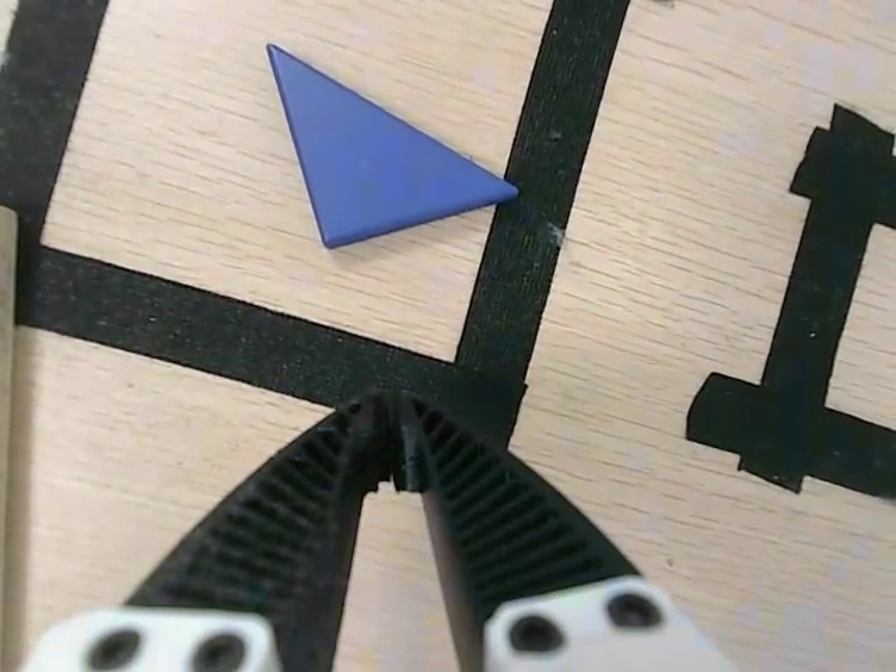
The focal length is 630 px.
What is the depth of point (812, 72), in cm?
16.6
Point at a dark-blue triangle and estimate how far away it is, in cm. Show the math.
Location: (371, 160)
Edge pixels: (321, 240), (395, 115)
Apparent size = √((395 − 321)² + (240 − 115)²) = 145 px
Real size ≈ 3.3 cm
Distance from the camera = focal length × real size / apparent size = 630 × 3.3 / 145 = 14.3 cm
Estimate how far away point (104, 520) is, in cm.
15.0
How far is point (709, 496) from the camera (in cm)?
16.4
